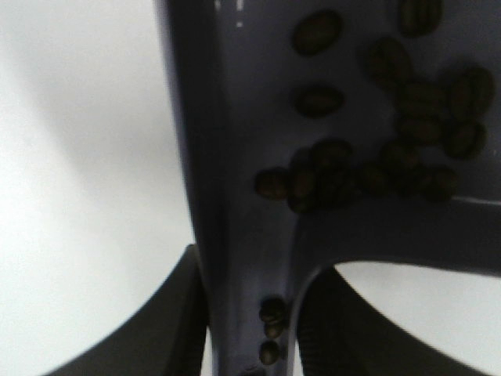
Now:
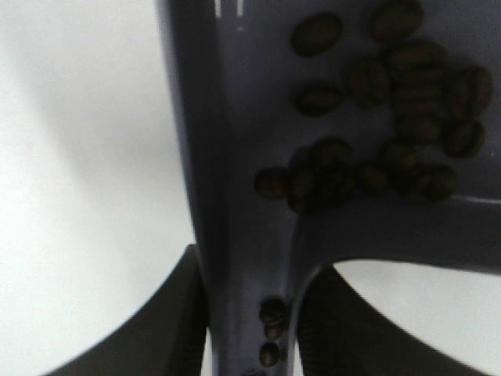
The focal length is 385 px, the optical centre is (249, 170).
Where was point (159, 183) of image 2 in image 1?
[158, 180]
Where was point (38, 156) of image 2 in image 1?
[37, 151]
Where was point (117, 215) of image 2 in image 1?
[116, 213]
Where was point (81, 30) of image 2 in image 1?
[78, 22]
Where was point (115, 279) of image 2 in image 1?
[115, 277]
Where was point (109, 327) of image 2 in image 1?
[109, 325]
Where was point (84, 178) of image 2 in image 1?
[83, 174]
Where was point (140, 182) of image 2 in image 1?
[139, 179]
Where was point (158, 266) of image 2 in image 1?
[158, 265]
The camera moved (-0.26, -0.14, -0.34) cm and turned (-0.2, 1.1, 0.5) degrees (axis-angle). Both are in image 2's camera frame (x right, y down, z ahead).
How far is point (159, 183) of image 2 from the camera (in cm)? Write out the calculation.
In image 1: (158, 180)
Lens distortion: small
With the camera's turn undone = (158, 180) rotated by (0.2, -1.1, -0.5) degrees = (150, 180)
Parallax in x = 150 - 159 = -9 px, too small to triangulate
Depth ≈ 15.1 cm
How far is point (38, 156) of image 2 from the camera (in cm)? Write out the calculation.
In image 1: (37, 151)
Lens distortion: small
With the camera's turn undone = (37, 151) rotated by (0.2, -1.1, -0.5) degrees = (27, 151)
Parallax in x = 27 - 38 = -11 px
Pixels from centre = 27 - 249 = -222 px
Depth = (focal length × move right - pixels from centre × move ahead) / parallax = (385 × (-0.26) - (-222) × (-0.34)) / (-11) = (-100.1 - 75.48) / (-11) = -175.58 / (-11) = 16.0 cm
